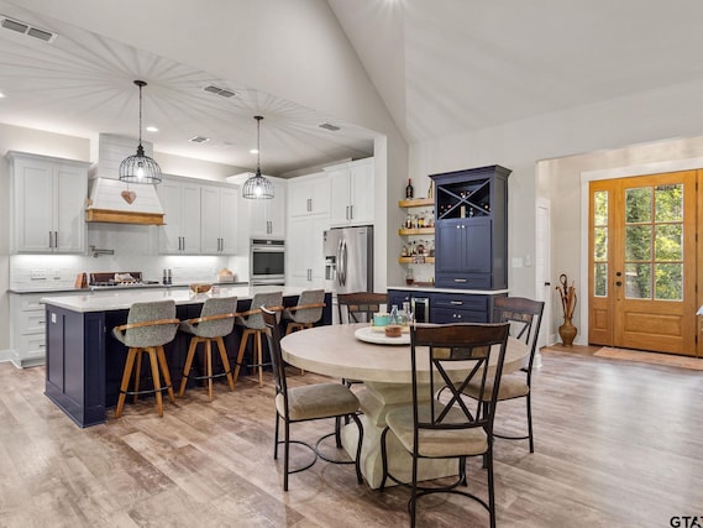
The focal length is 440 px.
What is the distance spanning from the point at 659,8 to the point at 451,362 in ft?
12.1

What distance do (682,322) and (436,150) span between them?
3.78 m

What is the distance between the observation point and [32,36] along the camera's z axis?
3292 millimetres

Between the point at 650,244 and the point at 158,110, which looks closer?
the point at 158,110

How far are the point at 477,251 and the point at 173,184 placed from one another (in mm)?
4488

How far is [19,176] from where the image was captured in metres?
5.11

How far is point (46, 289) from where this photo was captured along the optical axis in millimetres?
5215

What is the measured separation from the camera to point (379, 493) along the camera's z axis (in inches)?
90.8

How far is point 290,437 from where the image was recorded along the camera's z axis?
118 inches

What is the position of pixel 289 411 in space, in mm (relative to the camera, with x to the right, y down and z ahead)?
(-327, 774, 2314)

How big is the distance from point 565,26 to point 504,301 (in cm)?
273

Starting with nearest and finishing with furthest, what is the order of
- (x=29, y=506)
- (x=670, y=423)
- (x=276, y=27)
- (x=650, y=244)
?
(x=29, y=506) < (x=670, y=423) < (x=276, y=27) < (x=650, y=244)

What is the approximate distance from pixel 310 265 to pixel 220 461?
186 inches

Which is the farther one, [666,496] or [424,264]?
[424,264]

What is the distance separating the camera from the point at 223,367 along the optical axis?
14.6 ft

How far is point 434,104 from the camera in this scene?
5.52m

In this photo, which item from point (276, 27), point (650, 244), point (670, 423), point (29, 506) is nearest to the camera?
point (29, 506)

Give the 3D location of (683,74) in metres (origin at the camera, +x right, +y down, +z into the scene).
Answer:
(3.06, -1.74, 4.19)

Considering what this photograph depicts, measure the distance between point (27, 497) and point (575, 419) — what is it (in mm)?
3576

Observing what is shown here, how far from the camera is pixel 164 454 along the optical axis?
274 centimetres

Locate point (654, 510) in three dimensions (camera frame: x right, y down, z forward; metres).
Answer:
(1.46, 1.19, 2.18)

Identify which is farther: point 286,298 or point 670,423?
point 286,298

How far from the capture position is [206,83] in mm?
4207
